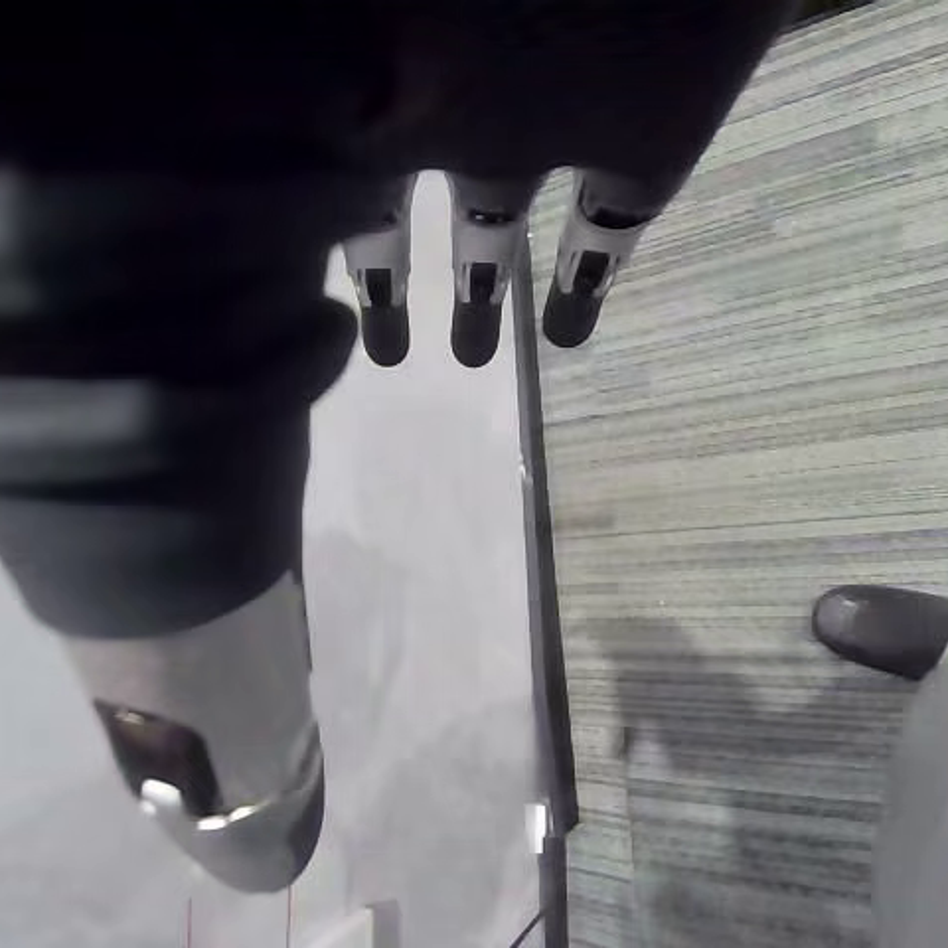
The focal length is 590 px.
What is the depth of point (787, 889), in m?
0.49
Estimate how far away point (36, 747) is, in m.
0.20
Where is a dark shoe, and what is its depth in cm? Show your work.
Pixel: (891, 631)
Edge pixels: (886, 671), (906, 590)
Apparent size = √((906 - 886)² + (671 - 590)²) = 83 px
Actual size ≈ 6.7 cm
Distance = focal length × actual size / apparent size = 590 × 6.7 / 83 = 47.6 cm
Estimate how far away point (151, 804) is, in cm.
8.3
